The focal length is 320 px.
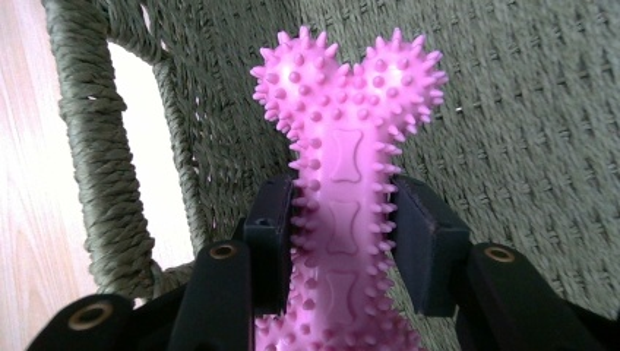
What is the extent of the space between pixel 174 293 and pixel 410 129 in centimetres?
6.7

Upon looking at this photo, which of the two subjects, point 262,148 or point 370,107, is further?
point 262,148

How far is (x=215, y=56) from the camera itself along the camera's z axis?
0.643ft

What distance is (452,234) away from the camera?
6.8 cm

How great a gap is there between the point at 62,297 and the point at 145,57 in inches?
7.79

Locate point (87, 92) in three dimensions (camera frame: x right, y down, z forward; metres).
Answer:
(-0.059, -0.022, 0.083)

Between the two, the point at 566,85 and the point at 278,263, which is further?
the point at 566,85

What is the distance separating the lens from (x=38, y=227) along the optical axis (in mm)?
227

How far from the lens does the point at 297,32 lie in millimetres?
191

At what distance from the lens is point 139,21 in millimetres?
120

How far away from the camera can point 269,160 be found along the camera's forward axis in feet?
0.621

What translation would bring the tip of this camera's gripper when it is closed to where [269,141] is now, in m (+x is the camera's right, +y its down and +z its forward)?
(-0.032, -0.027, 0.077)

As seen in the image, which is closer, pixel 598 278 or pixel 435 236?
pixel 435 236

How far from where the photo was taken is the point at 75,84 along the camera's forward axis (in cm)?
8.2

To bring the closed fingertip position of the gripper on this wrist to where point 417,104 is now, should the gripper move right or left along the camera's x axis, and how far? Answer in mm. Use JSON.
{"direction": "right", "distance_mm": 18}

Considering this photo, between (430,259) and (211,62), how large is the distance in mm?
172

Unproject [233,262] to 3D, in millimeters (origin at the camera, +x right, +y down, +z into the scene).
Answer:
(-15, 18, 64)

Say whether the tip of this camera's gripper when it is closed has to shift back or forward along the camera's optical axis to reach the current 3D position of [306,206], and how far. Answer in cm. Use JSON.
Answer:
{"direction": "back", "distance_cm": 3.2}

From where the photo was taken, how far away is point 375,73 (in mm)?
81

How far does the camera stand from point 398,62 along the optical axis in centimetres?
7.8

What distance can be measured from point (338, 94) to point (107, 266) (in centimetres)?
7.1

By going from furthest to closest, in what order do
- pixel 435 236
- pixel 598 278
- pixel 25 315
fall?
1. pixel 25 315
2. pixel 598 278
3. pixel 435 236

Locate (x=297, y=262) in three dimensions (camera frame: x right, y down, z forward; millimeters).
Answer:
(-3, 23, 82)

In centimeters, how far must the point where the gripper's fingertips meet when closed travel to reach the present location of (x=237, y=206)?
6.6

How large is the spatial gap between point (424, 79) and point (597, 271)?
15.8cm

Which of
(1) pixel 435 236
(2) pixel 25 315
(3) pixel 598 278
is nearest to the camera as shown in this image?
(1) pixel 435 236

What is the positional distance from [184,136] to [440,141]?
131 millimetres
